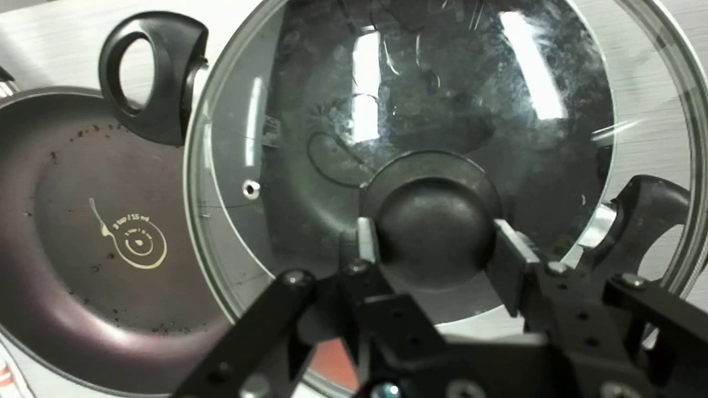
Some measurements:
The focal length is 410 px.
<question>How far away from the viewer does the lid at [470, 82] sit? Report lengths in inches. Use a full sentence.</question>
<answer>The camera is separated from the lid at [470, 82] by 6.9 in.</answer>
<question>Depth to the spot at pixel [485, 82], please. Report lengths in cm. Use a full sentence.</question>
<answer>Along the camera's viewing axis, the spot at pixel [485, 82] is 17.5 cm out.</answer>
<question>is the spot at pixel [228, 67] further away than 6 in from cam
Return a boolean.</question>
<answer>True</answer>
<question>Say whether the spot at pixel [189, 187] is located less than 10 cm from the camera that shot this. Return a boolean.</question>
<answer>False</answer>
